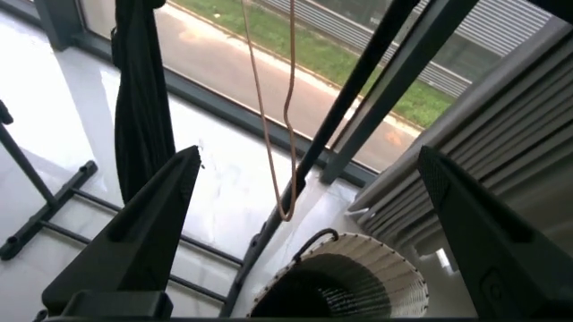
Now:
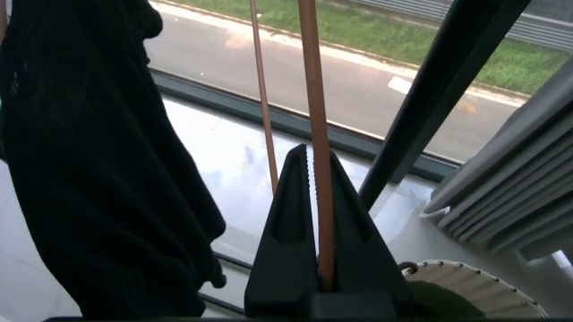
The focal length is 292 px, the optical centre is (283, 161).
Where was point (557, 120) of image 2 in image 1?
[445, 139]
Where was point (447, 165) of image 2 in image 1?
[368, 173]
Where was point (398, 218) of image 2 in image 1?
[327, 214]
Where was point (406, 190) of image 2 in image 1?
[335, 190]
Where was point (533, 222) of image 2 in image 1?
[425, 220]
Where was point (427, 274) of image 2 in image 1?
[345, 247]
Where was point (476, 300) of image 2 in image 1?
[379, 273]
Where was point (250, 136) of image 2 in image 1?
[201, 126]
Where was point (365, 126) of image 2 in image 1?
[307, 132]
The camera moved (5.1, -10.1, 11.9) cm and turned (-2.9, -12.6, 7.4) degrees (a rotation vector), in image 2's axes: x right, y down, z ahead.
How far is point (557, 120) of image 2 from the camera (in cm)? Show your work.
Same point in image 1: (445, 139)
Lens distortion: small
Corrected for the turn = (445, 139) rotated by (2.9, 12.6, -7.4) degrees = (538, 90)
Shift in y = 90 - 120 = -30 px
Pixels from centre = 90 - 161 = -71 px
Depth = (focal length * move down - pixels from centre * move ahead) / shift = (292 * (-10.1) - (-71) * 11.9) / (-30) = (-2949.2 - (-844.9)) / (-30) = -2104.3 / (-30) = 70.1 cm
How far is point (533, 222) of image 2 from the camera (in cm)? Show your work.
Same point in image 1: (425, 220)
Lens distortion: small
Corrected for the turn = (425, 220) rotated by (2.9, 12.6, -7.4) degrees = (521, 187)
Shift in y = 187 - 222 = -35 px
Pixels from centre = 187 - 161 = 26 px
Depth = (focal length * move down - pixels from centre * move ahead) / shift = (292 * (-10.1) - 26 * 11.9) / (-35) = (-2949.2 - 309.4) / (-35) = -3258.6 / (-35) = 93.1 cm
